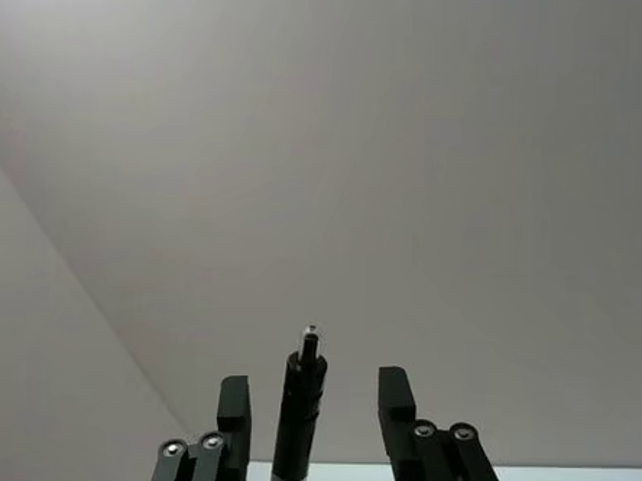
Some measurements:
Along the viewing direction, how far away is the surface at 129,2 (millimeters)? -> 540mm
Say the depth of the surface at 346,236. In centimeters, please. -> 56.2cm
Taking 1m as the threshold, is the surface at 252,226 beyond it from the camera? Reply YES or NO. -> NO
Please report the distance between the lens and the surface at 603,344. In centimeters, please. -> 48.2cm
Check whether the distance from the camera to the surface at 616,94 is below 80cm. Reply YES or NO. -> YES
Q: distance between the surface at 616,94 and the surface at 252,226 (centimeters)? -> 37.5cm
